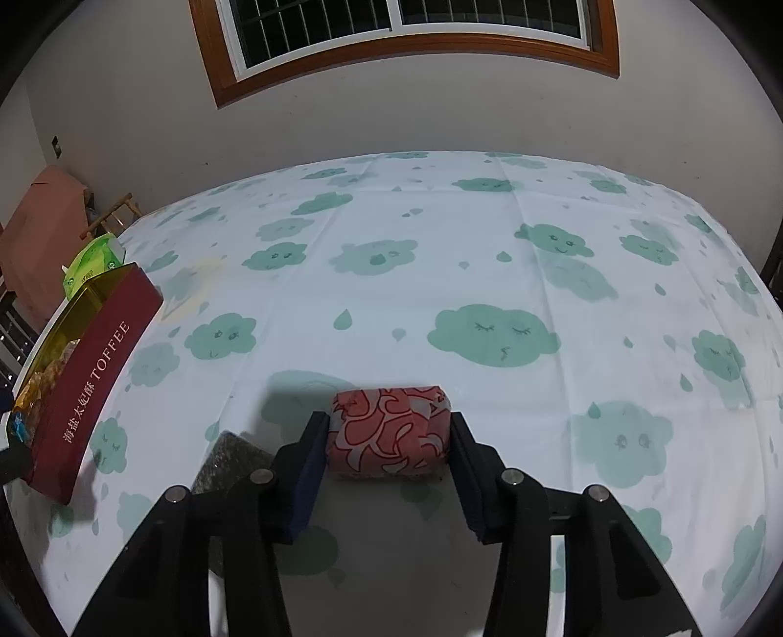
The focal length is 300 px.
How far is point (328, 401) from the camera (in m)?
0.146
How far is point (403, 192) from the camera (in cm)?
28.8
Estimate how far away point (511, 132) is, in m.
0.785
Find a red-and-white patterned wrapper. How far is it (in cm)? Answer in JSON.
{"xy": [381, 432], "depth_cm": 9.9}
